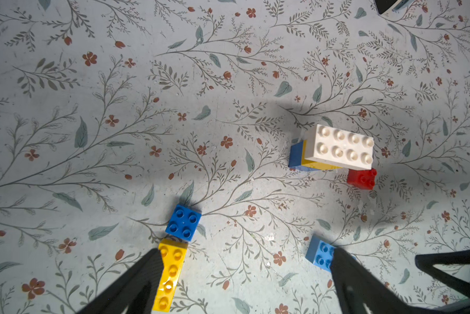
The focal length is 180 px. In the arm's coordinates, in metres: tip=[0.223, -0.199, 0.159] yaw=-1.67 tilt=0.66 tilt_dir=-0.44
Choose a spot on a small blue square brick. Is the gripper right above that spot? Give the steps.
Small blue square brick: pixel (181, 227)
Spot straight below the gripper: (218, 214)
Gap right in the image ≈ -0.044 m
Gap up in the image ≈ -0.008 m
Image right, in the arm's axes = (cos(yaw), sin(yaw)) = (cos(-1.67), sin(-1.67)) = (-0.099, -0.995)
Image up, in the arm's axes = (-sin(yaw), cos(yaw)) = (0.995, -0.099)
Move = gap right · image right + gap up · image up = -0.044 · (-0.099, -0.995) + (-0.008) · (0.995, -0.099) = (-0.004, 0.045) m
New position = tip + move = (0.223, -0.199) + (-0.004, 0.045) = (0.219, -0.154) m
Length of the move = √((-0.004)² + 0.045²) = 0.045 m
Lined up (within 0.02 m)? 0.045 ≥ 0.02, so no
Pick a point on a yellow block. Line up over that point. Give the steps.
Yellow block: pixel (173, 249)
Spot straight below the gripper: (218, 214)
Gap right in the image ≈ -0.053 m
Gap up in the image ≈ -0.031 m
Image right, in the arm's axes = (cos(yaw), sin(yaw)) = (cos(-1.67), sin(-1.67)) = (-0.099, -0.995)
Image up, in the arm's axes = (-sin(yaw), cos(yaw)) = (0.995, -0.099)
Move = gap right · image right + gap up · image up = -0.053 · (-0.099, -0.995) + (-0.031) · (0.995, -0.099) = (-0.026, 0.056) m
New position = tip + move = (0.223, -0.199) + (-0.026, 0.056) = (0.197, -0.143) m
Length of the move = √((-0.026)² + 0.056²) = 0.062 m
Lined up before the move (within 0.02 m)? 0.062 ≥ 0.02, so no
